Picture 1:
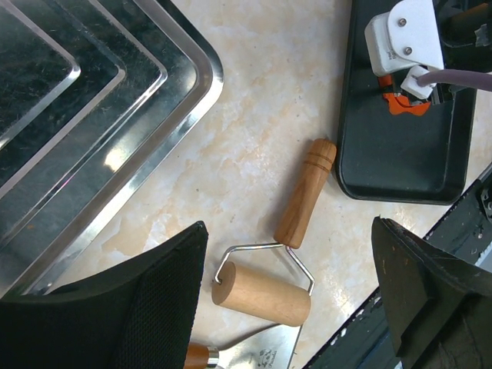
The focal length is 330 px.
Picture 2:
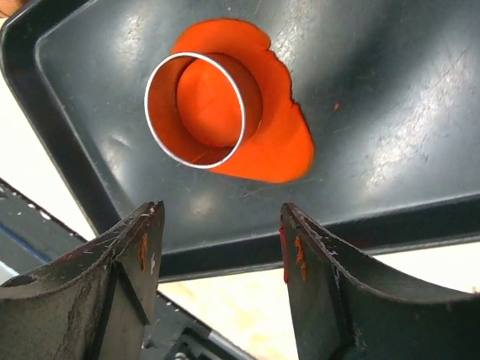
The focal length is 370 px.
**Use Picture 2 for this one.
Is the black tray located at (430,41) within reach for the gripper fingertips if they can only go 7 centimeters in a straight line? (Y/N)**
N

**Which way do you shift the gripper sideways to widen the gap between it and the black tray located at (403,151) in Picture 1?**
Left

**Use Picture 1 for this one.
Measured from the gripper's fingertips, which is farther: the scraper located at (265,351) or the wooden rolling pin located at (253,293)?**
The scraper

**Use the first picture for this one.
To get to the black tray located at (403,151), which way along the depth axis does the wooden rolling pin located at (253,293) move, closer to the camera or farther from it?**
Farther

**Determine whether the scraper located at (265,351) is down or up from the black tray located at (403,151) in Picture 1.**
Down

